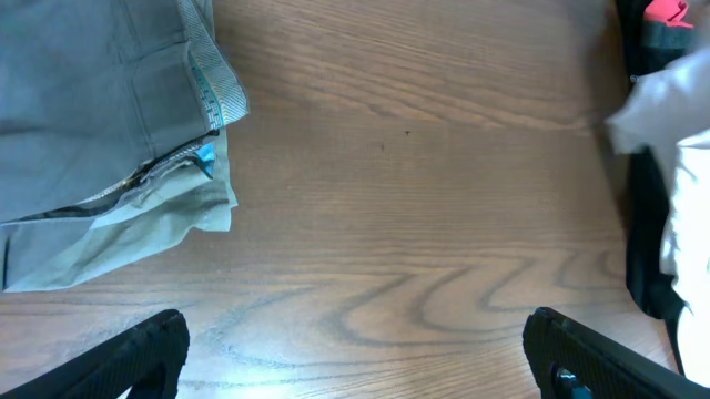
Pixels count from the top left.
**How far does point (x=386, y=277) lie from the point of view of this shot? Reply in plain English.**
Seen from the camera, point (x=386, y=277) lies at a depth of 38.8 centimetres.

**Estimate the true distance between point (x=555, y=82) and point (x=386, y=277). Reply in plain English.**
From point (x=555, y=82) to point (x=386, y=277) it is 40.5 centimetres.

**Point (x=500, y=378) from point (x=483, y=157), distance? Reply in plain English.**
The actual distance between point (x=500, y=378) and point (x=483, y=157) is close to 27.4 centimetres.

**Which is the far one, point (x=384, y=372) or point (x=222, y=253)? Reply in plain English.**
Between point (x=384, y=372) and point (x=222, y=253), the greater distance from the camera belongs to point (x=384, y=372).

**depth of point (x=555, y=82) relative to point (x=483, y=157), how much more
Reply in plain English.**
The distance from the camera to point (x=555, y=82) exceeds that to point (x=483, y=157) by 7.8 centimetres.

